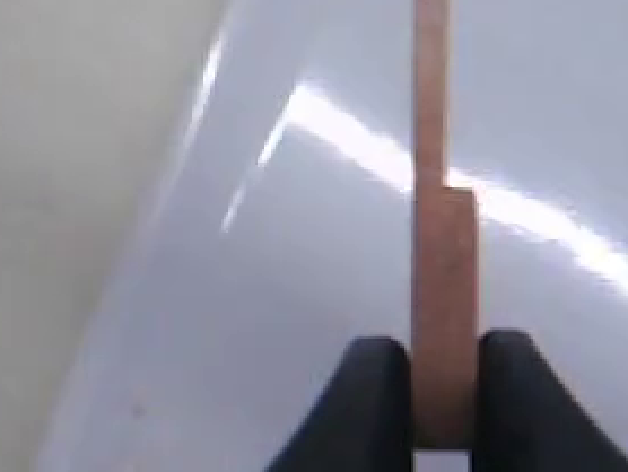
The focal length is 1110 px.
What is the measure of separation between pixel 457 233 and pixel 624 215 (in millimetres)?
139

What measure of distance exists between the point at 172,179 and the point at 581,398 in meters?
0.098

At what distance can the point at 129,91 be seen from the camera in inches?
9.71

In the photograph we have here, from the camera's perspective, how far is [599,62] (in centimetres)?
23.7

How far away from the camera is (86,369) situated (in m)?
0.241

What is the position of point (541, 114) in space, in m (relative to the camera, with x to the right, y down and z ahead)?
(0.049, -0.026, 0.237)

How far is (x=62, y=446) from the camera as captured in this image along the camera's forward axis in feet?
0.788

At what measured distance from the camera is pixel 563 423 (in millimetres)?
94

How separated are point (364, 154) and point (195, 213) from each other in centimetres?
3.8

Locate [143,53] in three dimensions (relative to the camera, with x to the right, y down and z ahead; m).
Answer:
(-0.037, -0.040, 0.247)

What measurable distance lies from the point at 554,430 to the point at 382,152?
15.1 centimetres

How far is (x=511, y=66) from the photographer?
0.239m

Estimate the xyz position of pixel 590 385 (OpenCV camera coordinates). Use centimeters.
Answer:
(5.8, 3.1, 23.3)

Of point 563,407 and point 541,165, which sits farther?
point 541,165

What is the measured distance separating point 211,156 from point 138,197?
0.71 inches

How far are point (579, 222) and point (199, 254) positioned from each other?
0.267ft

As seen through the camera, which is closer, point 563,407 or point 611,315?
point 563,407

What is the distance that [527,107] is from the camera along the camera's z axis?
0.780 feet

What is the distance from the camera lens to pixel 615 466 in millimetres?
87

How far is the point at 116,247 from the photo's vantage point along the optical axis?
0.802 ft
